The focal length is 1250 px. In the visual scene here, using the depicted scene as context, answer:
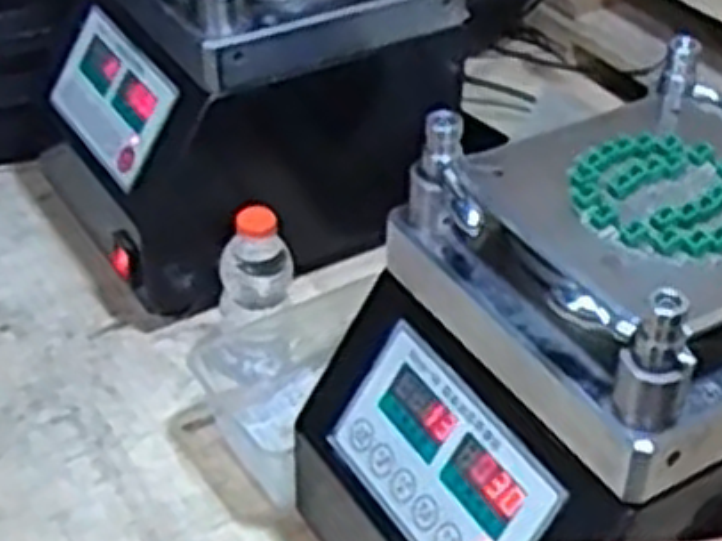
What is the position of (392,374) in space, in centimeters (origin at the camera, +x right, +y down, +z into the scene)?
(1.8, 5.9, 71.3)

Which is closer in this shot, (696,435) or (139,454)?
(696,435)

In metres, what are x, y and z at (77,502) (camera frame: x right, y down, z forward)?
(-0.189, 0.156, 0.864)

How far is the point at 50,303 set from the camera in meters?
1.013

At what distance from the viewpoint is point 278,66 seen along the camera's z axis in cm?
90.4

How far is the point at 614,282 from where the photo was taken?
60.9cm

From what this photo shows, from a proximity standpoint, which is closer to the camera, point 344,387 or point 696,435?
point 696,435

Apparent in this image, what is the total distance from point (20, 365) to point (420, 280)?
38.8 cm

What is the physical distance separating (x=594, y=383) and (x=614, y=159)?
140mm

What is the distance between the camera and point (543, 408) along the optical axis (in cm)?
61.2

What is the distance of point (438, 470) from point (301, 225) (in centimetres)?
43.6

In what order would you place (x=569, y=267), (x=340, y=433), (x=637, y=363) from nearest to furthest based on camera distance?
1. (x=637, y=363)
2. (x=569, y=267)
3. (x=340, y=433)

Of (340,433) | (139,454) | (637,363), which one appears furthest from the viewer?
(139,454)

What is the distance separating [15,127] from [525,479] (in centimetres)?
69.6

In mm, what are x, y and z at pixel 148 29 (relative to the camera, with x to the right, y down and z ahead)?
(-173, -198, 1046)

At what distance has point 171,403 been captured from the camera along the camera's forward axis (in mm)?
921

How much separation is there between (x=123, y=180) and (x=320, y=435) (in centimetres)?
28.8

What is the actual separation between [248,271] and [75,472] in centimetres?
17.9

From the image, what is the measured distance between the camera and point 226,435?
0.902 meters

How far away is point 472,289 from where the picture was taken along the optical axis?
65.2 centimetres

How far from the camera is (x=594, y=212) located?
641 mm

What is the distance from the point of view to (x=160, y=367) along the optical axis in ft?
3.113
